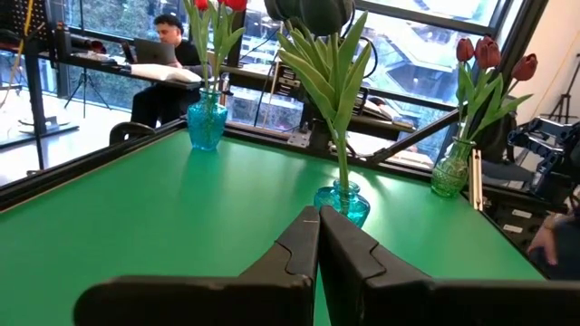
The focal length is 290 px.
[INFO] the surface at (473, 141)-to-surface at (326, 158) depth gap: 0.12 meters
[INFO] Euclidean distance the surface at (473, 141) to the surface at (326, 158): 0.34 meters
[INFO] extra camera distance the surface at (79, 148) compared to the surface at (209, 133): 1.83 meters
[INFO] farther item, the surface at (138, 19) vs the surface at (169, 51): the surface at (138, 19)
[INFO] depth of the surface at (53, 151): 2.34 meters
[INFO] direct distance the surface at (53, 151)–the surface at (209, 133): 2.43 meters
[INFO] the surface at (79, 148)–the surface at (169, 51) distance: 1.15 meters
